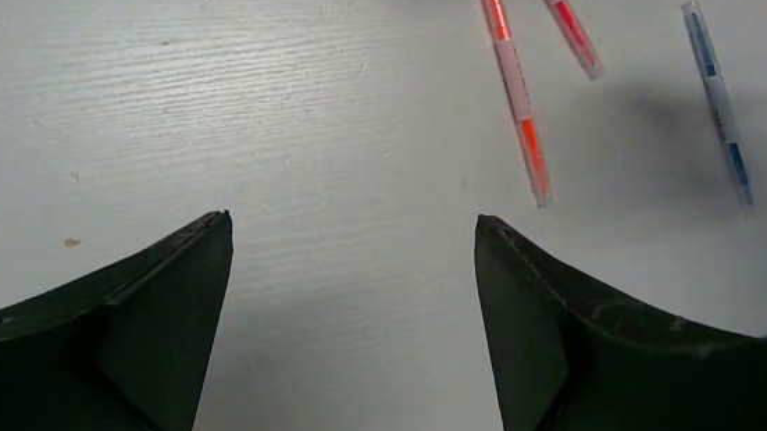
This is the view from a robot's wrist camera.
**Should the end effector go left or right so it's aligned with the thin white-and-orange pen at 509,61?**
Easy: right.

**In this image, how far are the gripper's fingertips from the blue pen at 716,89?**
approx 33.6 cm

